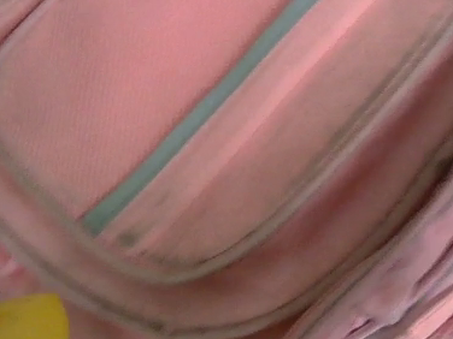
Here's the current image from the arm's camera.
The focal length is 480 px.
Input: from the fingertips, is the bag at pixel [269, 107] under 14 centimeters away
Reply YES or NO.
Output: YES
